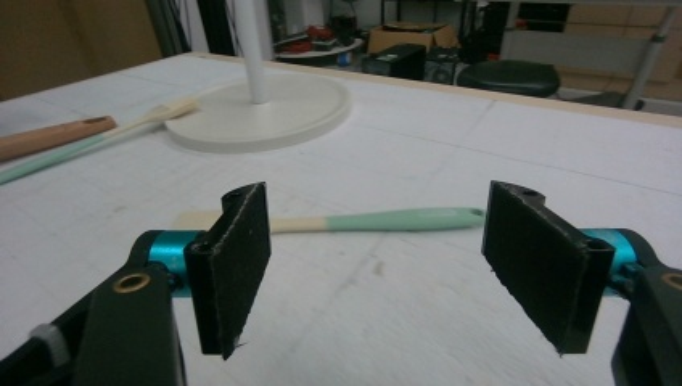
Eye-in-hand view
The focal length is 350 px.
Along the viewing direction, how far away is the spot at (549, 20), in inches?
about 71.6 inches
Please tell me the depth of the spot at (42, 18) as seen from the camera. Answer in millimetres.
about 1486 millimetres
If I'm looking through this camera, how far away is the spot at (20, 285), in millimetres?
about 202 millimetres
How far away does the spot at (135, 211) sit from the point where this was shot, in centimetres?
about 25.6 centimetres
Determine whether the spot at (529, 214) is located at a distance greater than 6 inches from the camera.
no
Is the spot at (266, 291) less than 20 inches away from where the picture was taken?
yes
